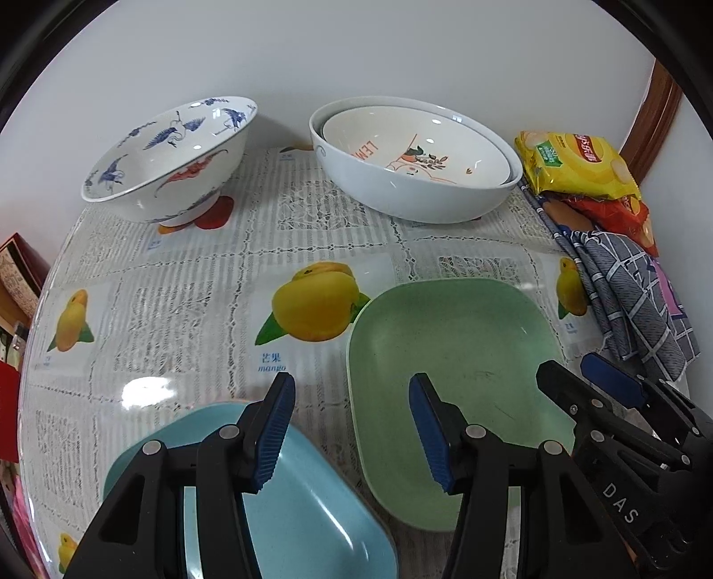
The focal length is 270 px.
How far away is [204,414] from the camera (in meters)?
0.116

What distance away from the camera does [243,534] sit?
0.042 meters

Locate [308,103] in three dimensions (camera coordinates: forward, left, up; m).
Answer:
(0.253, 0.052, 0.243)

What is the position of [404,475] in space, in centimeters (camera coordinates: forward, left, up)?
(13.1, -2.9, -9.2)

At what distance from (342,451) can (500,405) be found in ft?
0.345

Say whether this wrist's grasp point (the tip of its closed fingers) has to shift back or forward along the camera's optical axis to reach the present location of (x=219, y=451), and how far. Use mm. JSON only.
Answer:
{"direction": "back", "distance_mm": 65}

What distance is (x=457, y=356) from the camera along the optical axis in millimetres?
169

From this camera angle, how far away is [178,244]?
20.3 centimetres

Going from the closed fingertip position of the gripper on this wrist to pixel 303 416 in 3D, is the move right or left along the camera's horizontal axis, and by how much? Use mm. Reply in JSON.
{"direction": "left", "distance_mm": 27}

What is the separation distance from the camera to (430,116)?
0.812ft

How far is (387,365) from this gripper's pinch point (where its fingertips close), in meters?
0.038

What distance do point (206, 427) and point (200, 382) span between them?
0.039 m

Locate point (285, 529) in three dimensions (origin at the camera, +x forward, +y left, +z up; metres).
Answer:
(0.107, 0.035, -0.115)

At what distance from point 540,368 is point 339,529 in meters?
0.138

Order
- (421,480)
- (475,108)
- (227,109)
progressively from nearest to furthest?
(421,480) → (227,109) → (475,108)

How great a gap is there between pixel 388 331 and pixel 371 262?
2.30 inches

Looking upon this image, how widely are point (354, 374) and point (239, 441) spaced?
0.074 metres

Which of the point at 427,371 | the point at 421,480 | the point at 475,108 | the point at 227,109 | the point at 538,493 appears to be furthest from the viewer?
the point at 475,108

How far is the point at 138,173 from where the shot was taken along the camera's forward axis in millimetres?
203

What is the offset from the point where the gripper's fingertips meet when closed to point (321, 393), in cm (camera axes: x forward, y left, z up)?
(2.3, 1.7, -1.4)

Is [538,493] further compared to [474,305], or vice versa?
[474,305]

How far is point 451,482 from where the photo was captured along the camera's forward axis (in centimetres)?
6.2

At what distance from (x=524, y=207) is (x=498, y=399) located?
0.237 m

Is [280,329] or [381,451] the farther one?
[280,329]

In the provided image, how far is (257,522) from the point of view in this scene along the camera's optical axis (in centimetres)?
10.7

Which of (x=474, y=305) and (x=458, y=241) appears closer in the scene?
(x=474, y=305)

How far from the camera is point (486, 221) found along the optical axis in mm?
242
